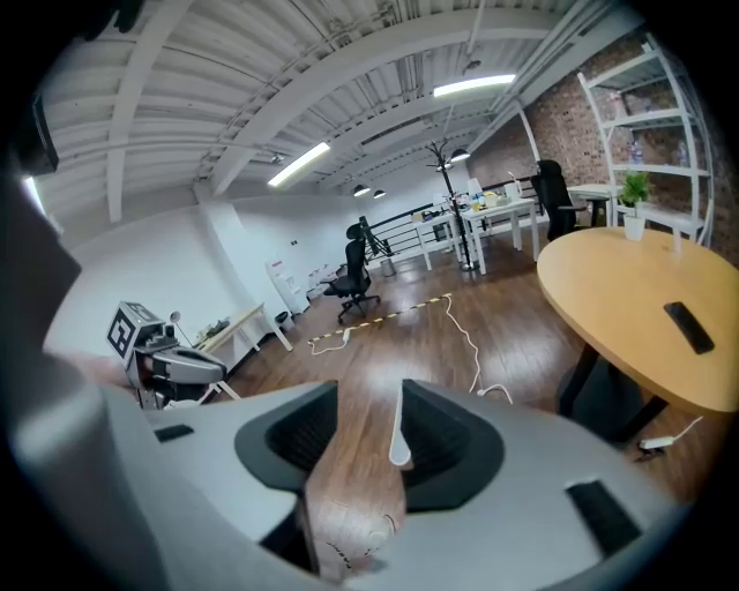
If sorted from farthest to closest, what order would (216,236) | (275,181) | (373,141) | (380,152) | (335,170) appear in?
(335,170)
(380,152)
(373,141)
(275,181)
(216,236)

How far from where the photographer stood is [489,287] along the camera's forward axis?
1.623 meters

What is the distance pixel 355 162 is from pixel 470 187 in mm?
3973

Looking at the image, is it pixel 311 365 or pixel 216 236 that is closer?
pixel 311 365

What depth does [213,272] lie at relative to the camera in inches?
83.76

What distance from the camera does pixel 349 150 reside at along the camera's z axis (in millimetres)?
3527

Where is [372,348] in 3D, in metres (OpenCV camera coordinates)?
(0.022, 0.511, 1.588)

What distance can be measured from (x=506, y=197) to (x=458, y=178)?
4898mm

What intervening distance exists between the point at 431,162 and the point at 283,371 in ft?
22.893

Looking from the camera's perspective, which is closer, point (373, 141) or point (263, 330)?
point (263, 330)

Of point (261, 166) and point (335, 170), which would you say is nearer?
point (261, 166)

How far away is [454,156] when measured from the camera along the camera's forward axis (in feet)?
11.007

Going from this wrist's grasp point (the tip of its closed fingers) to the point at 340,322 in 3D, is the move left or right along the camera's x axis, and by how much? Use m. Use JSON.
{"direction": "left", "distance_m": 0.390}

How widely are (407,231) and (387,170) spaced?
333.8cm

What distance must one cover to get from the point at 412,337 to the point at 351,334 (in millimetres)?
736

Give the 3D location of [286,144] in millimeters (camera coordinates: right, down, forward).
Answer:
(-1488, -2670, 2372)

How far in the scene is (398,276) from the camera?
2874mm

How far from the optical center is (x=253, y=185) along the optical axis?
287.7cm

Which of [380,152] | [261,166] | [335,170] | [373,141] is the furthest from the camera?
[335,170]

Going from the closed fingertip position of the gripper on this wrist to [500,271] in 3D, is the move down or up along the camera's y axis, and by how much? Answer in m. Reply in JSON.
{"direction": "up", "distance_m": 0.312}

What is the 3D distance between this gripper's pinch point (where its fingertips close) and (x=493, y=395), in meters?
1.109

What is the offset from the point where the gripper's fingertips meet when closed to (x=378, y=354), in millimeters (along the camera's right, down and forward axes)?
(78, 488, 1373)

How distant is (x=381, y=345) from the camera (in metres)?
1.564

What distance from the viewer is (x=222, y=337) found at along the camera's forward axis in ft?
4.525

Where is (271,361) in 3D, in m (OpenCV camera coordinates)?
(-1.288, 0.898, 2.023)

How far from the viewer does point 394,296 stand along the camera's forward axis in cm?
232.3

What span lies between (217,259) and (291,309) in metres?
1.577
